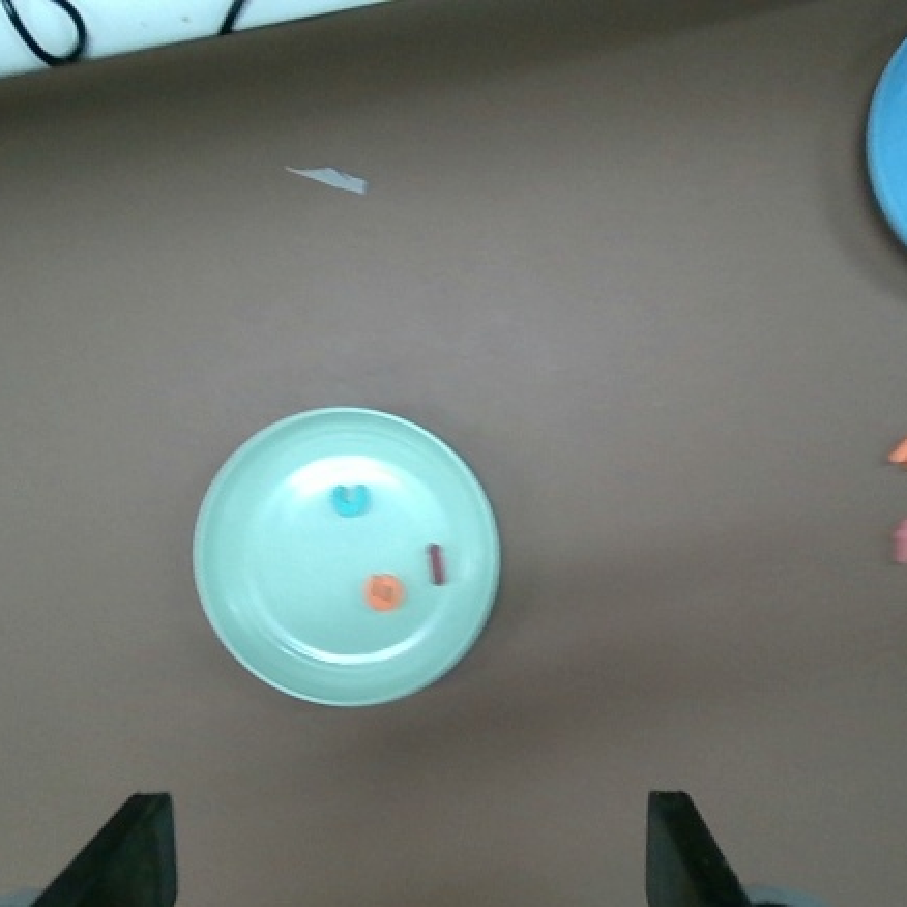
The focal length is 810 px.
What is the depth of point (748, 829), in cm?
56.8
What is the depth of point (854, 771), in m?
0.568
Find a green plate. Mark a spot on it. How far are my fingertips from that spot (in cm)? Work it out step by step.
Where the fingertips would meet: at (413, 809), depth ≈ 16.4 cm
Green plate: at (282, 601), depth ≈ 54.6 cm
Ahead = object depth − fingertip depth = 54.6 − 16.4 = 38.2 cm
Right of the fingertips ≈ -11.3 cm
Down from the fingertips ≈ 0.3 cm
Total distance = √(ahead² + right² + down²) = √(38.2² + (-11.3)² + 0.3²) = 39.8 cm
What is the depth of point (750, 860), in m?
0.569
